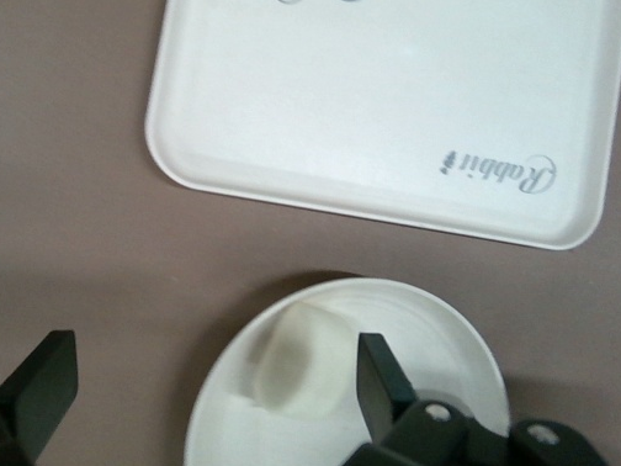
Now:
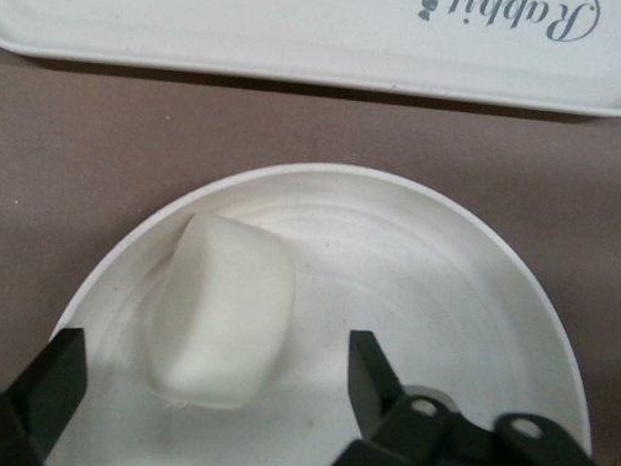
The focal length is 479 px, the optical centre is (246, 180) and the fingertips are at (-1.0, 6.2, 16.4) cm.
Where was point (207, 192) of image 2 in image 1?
[308, 293]
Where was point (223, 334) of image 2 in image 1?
[320, 385]
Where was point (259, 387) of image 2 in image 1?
[330, 412]
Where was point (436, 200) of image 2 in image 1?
[446, 308]
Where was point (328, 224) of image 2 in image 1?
[369, 307]
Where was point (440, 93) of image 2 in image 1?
[448, 227]
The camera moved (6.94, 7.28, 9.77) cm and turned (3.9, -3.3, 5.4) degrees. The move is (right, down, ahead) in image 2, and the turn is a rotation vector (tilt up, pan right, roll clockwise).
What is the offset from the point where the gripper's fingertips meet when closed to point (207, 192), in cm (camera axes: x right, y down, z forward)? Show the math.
Same point in image 1: (308, 293)
Lens distortion: small
Without the rotation = (308, 293) rotated by (-3.9, 3.3, -5.4) degrees = (350, 321)
Disparity in x = 350 - 207 = 143 px
Pixels from centre = 350 - 246 = 104 px
Depth = (focal length × move right - pixels from centre × move ahead) / disparity = (479 × 6.94 - 104 × 9.77) / 143 = (3324.26 - 1016.08) / 143 = 2308.18 / 143 = 16.1 cm
Right of the camera = (x - centre x) × depth / focal length = (207 - 246) × 16.1 / 479 = -1.3 cm
Down from the camera = (y - centre y) × depth / focal length = (192 - 180) × 16.1 / 479 = 0.4 cm
Offset = (right, down, depth) - fingertips = (-1.3, 0.4, 16.1) - (-1.0, 6.2, 16.4) = (-0.3, -5.8, -0.3) cm
Between the fingers? no
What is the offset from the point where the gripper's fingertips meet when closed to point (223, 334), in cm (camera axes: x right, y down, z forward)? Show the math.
Same point in image 1: (320, 385)
Lens distortion: small
Without the rotation = (320, 385) rotated by (-3.9, 3.3, -5.4) degrees = (373, 418)
Disparity in x = 373 - 223 = 150 px
Pixels from centre = 373 - 246 = 127 px
Depth = (focal length × move right - pixels from centre × move ahead) / disparity = (479 × 6.94 - 127 × 9.77) / 150 = (3324.26 - 1240.79) / 150 = 2083.47 / 150 = 13.9 cm
Right of the camera = (x - centre x) × depth / focal length = (223 - 246) × 13.9 / 479 = -0.7 cm
Down from the camera = (y - centre y) × depth / focal length = (334 - 180) × 13.9 / 479 = 4.5 cm
Offset = (right, down, depth) - fingertips = (-0.7, 4.5, 13.9) - (-1.0, 6.2, 16.4) = (0.3, -1.7, -2.5) cm
Between the fingers? no
